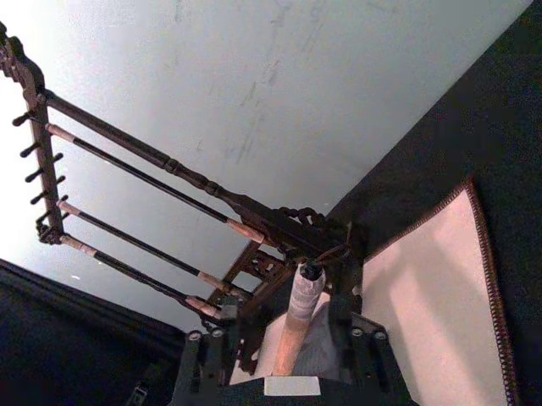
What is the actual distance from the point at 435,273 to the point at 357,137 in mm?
229

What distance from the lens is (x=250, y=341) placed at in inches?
19.38

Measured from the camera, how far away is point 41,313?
3.335 feet

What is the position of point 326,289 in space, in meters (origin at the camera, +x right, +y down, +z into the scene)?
(0.051, 0.076, 0.293)

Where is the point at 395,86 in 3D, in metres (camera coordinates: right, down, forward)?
(0.135, -0.125, 0.354)

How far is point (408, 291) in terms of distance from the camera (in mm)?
239

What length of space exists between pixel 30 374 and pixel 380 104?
1.123 m

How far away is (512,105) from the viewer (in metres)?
0.232

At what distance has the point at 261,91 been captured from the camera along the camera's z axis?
0.401 m

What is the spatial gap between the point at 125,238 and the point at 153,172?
0.645 feet

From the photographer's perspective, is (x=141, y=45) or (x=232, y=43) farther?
(x=141, y=45)

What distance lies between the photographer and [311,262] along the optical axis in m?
0.154

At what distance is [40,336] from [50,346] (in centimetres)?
4.5

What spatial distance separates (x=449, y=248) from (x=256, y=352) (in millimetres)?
364

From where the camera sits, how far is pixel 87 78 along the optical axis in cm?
45.6

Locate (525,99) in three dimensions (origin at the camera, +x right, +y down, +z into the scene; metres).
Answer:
(0.173, -0.070, 0.223)

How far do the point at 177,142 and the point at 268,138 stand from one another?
0.145 meters

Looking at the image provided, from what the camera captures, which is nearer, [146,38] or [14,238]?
[146,38]

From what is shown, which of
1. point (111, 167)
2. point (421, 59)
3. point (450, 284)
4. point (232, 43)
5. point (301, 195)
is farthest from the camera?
point (111, 167)

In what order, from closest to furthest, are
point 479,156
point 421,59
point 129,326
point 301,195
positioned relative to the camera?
1. point 479,156
2. point 421,59
3. point 301,195
4. point 129,326

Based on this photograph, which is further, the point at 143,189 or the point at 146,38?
the point at 143,189

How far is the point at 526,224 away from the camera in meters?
0.177

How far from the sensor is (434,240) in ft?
0.778
